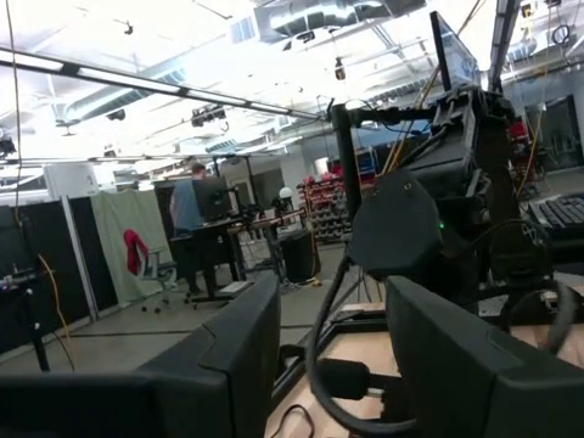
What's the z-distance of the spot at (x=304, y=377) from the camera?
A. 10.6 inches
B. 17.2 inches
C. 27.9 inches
C
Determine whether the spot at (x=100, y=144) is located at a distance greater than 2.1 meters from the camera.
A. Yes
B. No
A
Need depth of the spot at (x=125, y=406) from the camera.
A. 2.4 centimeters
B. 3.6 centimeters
B
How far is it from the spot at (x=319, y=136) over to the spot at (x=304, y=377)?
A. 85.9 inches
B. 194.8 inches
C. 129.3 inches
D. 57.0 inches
B
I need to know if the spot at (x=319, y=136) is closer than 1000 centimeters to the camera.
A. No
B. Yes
B
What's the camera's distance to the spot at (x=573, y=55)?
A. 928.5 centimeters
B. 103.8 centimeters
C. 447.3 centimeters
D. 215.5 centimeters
C
